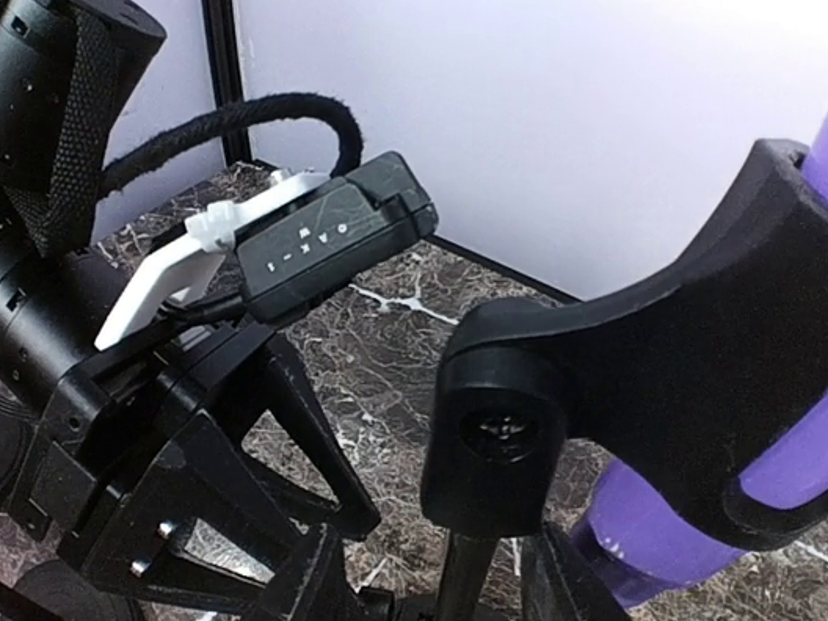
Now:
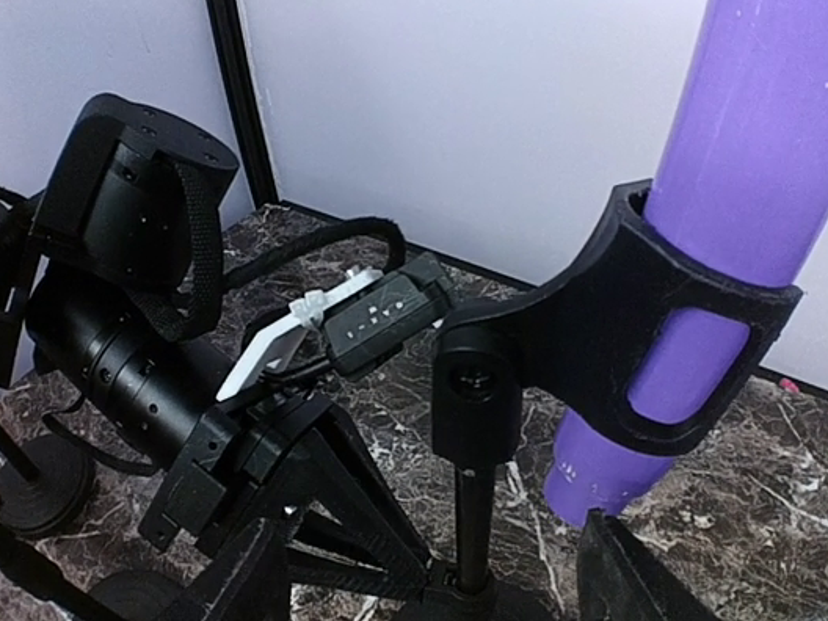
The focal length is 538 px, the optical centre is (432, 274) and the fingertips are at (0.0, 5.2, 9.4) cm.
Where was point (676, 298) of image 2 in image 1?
out of view
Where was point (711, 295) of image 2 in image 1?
out of view
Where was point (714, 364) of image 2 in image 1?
out of view
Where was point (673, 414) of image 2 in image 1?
[800, 498]
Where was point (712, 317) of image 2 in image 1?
out of view
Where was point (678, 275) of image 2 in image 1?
out of view
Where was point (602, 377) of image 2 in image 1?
[712, 444]
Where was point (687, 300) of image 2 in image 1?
out of view
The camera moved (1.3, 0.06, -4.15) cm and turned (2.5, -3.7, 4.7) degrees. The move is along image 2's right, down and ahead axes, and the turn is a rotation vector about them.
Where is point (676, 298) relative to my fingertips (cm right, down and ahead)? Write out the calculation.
Same point in image 1: out of view, so can't triangulate
Estimated depth: about 8.5 cm
Right of the camera: about 4.2 cm
Down from the camera: about 0.4 cm
From the fingertips = (right, down, depth) - fingertips = (4.2, 0.4, 8.5) - (0.0, 5.2, 9.4) = (4.2, -4.8, -0.9) cm
Between the fingers? no
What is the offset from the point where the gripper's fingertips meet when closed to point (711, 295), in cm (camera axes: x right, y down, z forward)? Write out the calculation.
Same point in image 1: out of view, so can't triangulate
Estimated depth: about 8.2 cm
Right of the camera: about 4.7 cm
Down from the camera: about 0.4 cm
From the fingertips = (right, down, depth) - fingertips = (4.7, 0.4, 8.2) - (0.0, 5.2, 9.4) = (4.7, -4.8, -1.2) cm
Between the fingers? no
